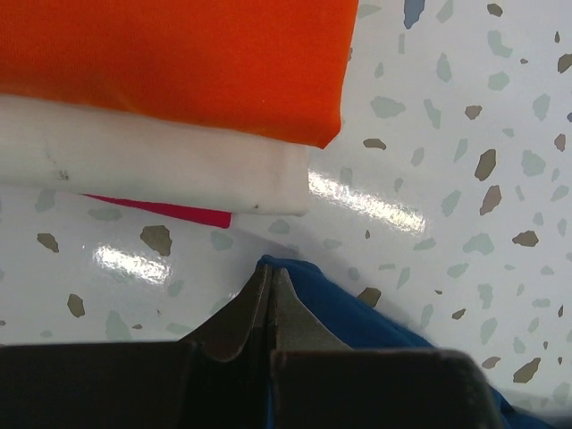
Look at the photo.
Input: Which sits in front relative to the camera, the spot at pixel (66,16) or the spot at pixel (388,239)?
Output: The spot at pixel (66,16) is nearer.
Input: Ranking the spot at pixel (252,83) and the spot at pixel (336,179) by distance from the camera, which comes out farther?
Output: The spot at pixel (336,179) is deeper.
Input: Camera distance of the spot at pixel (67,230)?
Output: The depth is 7.2 inches.
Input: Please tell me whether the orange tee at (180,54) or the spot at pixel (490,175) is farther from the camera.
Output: The spot at pixel (490,175) lies farther out.
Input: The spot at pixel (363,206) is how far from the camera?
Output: 8.2 inches from the camera.
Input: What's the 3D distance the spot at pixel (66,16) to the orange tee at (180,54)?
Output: Roughly 1.3 inches in a straight line.
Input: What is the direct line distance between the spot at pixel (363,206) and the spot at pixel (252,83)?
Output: Just about 4.3 inches.
